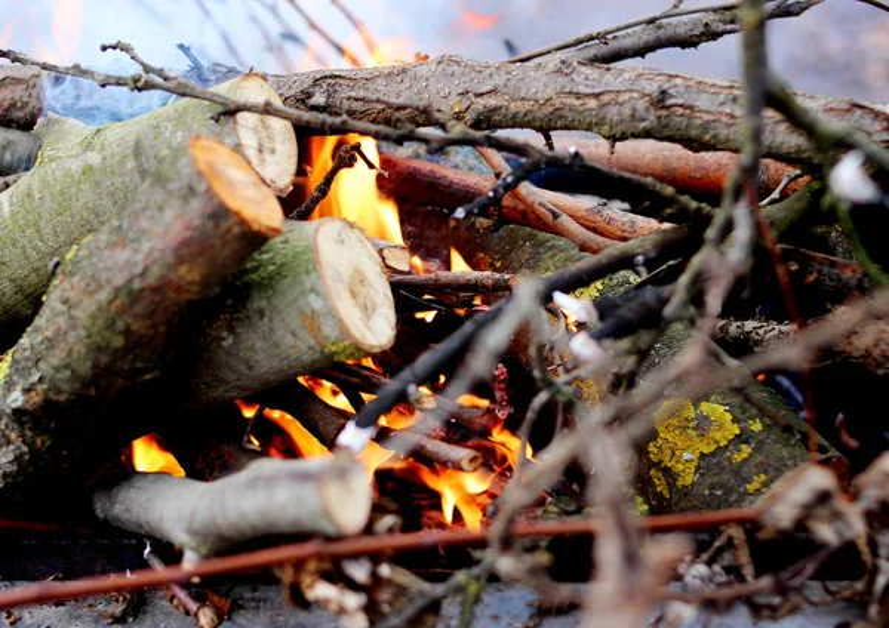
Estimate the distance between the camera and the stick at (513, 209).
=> Around 65.2cm.
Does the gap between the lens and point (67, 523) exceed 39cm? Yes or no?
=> Yes
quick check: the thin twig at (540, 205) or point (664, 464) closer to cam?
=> Looks like point (664, 464).
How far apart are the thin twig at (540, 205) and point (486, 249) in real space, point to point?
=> Approximately 5.8cm.
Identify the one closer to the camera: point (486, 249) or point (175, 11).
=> I'd say point (486, 249).
